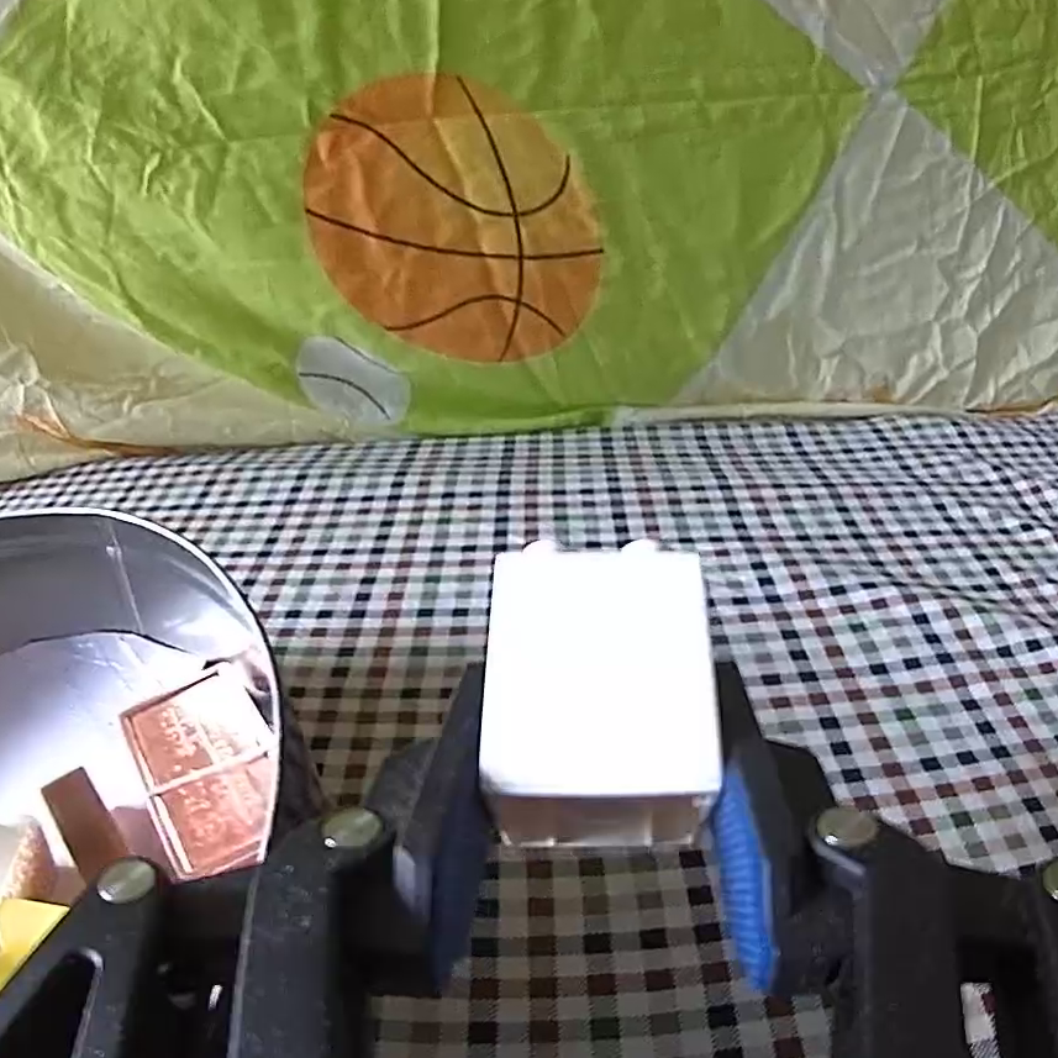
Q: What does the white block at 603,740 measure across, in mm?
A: 31
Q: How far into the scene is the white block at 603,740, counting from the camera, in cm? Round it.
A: 10
